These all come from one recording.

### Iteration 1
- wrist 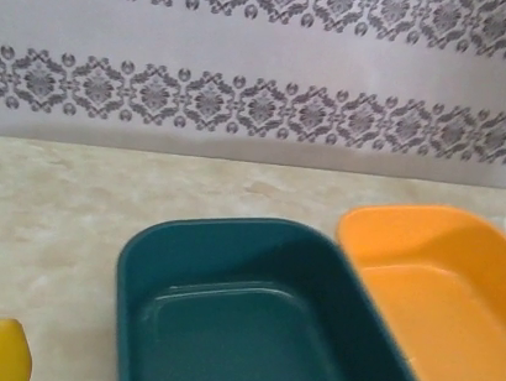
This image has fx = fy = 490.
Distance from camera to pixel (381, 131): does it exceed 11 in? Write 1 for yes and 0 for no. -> 1
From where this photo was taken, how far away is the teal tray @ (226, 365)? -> It's roughly 13.5 in from the lens.
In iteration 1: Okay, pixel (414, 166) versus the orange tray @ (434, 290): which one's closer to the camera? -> The closer one is the orange tray @ (434, 290).
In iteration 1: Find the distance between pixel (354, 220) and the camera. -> Roughly 16.4 in.

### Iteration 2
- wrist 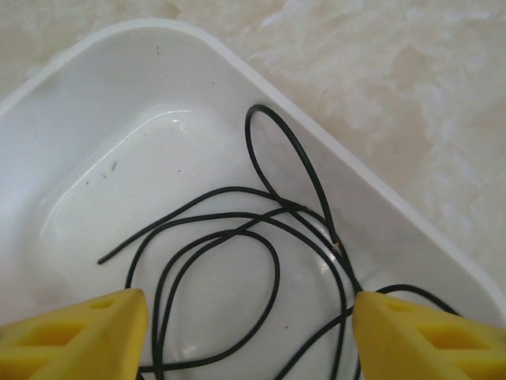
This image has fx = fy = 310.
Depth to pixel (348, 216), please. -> I'd say 6.5 in.
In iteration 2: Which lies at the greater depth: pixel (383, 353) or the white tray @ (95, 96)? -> My answer is the white tray @ (95, 96).
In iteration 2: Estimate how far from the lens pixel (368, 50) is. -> About 8.7 in from the camera.

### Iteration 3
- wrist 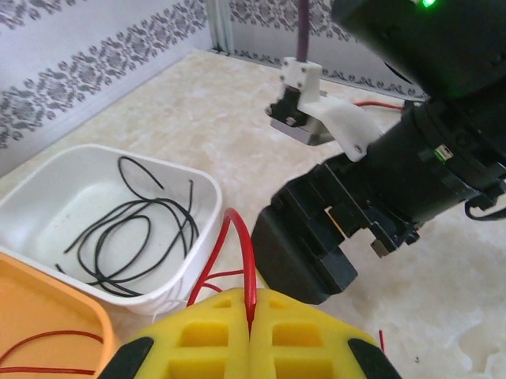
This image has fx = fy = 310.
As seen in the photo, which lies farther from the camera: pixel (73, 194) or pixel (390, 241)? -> It's pixel (73, 194).
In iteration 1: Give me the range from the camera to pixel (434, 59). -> It's about 21.0 in away.

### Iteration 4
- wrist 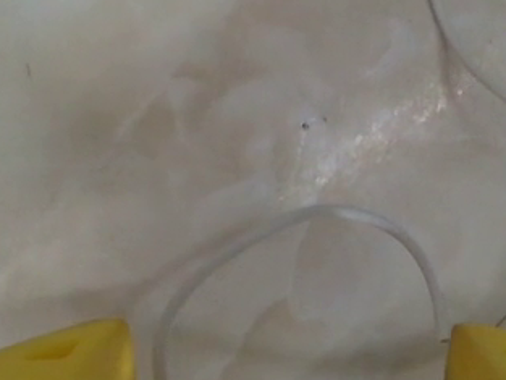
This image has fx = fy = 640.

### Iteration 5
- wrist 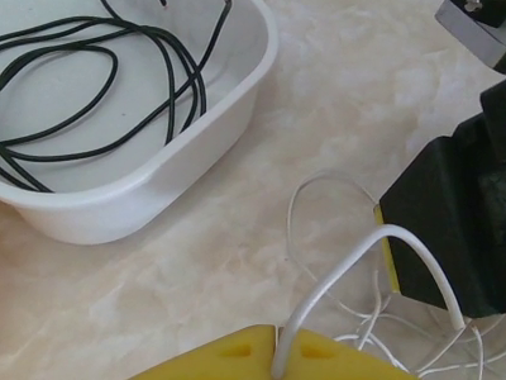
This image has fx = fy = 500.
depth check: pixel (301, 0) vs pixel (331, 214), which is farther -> Pixel (301, 0) is more distant.
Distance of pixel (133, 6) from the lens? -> About 12.8 in from the camera.
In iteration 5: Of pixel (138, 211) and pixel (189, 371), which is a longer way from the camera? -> Farther: pixel (138, 211)
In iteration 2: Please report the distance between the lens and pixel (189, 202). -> About 7.5 in.
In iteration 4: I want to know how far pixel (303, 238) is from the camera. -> Approximately 4.4 in.
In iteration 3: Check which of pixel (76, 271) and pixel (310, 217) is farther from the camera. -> I'd go with pixel (76, 271).
